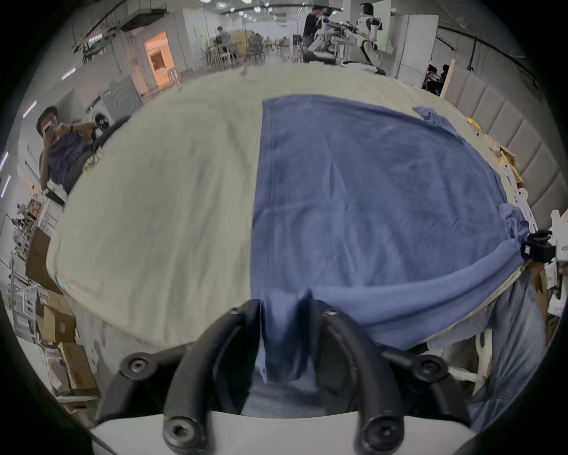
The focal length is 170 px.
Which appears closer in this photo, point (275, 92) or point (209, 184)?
point (209, 184)

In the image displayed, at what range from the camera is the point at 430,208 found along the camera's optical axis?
174 mm

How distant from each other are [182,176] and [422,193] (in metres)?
0.34

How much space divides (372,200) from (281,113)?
0.23m

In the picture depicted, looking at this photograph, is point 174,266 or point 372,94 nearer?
point 174,266

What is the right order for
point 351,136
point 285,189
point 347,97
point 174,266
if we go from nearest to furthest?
1. point 174,266
2. point 285,189
3. point 351,136
4. point 347,97

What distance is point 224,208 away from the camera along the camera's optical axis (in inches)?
6.92

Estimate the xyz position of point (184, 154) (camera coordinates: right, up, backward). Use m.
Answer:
(-0.167, 0.123, -0.231)

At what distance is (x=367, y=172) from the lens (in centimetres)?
19.8

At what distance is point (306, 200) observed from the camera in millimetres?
180

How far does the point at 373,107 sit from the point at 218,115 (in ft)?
1.16

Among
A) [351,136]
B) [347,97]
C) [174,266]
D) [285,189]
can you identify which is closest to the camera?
[174,266]

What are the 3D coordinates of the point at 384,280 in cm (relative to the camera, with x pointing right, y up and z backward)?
(10.0, -5.3, -14.4)

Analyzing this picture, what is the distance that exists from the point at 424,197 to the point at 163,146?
1.515 ft

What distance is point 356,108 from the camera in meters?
0.29

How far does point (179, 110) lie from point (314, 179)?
0.47 metres

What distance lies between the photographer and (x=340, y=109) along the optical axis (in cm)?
28.1

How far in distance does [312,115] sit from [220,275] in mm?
294

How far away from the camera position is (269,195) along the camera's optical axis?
0.601 ft

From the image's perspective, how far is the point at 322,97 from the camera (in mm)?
310

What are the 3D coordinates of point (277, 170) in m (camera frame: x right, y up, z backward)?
(-0.008, 0.072, -0.200)

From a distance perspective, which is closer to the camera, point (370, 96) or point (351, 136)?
point (351, 136)

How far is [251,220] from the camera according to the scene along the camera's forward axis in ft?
0.56
